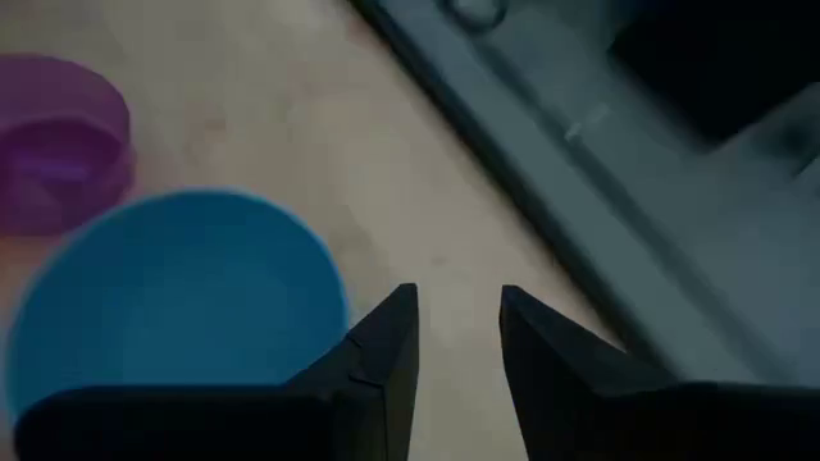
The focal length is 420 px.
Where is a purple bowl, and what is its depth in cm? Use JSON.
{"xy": [67, 158], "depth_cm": 28.6}
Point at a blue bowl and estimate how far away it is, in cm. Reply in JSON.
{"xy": [188, 296], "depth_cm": 25.2}
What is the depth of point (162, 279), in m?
0.245
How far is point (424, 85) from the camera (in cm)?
40.7
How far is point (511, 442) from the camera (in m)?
0.291
